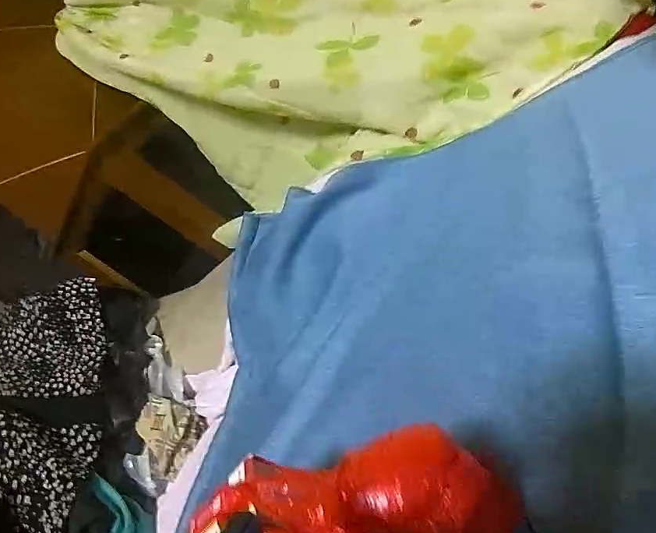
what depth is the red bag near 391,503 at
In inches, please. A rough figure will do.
approx. 6 inches
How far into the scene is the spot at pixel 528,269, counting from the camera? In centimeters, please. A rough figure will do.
approx. 30 centimeters
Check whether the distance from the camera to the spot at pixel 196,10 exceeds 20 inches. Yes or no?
yes
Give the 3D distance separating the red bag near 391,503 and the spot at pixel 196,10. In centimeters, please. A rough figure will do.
approx. 94 centimeters
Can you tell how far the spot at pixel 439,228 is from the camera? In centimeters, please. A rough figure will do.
approx. 44 centimeters
